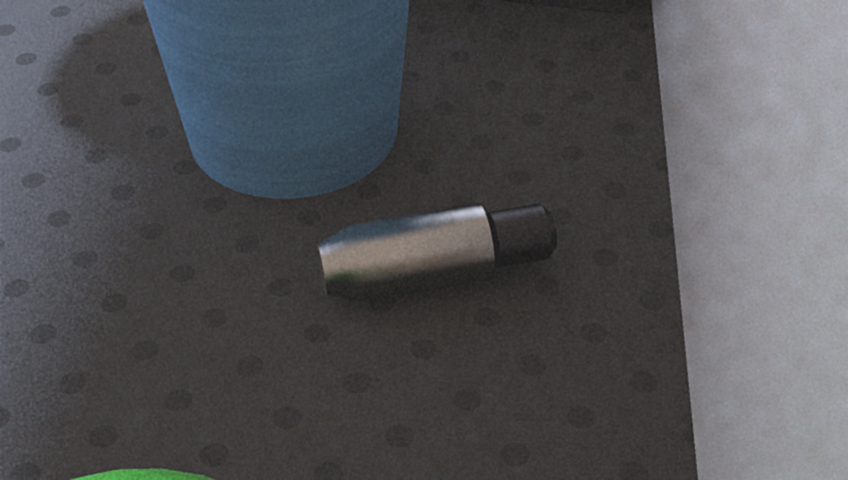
The estimated depth of the surface at 560,393 from the camera is 0.24 meters.
The depth of the surface at 155,5 is 0.25 meters.
The distance from the surface at 58,478 to the surface at 155,5 is 0.09 meters.
Along the camera's viewing axis, the surface at 58,478 is 0.22 meters out.
The scene depth at the surface at 158,311 is 0.25 meters.
